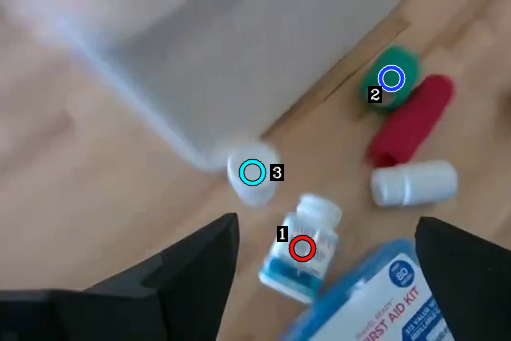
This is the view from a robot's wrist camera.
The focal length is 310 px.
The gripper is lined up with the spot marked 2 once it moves 79mm to the right and 41mm up.
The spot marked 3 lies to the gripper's left.
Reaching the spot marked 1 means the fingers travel 8mm to the left, 88mm down and 118mm forward.
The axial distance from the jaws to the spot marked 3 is 123mm.
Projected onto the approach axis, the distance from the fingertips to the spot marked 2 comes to 219mm.
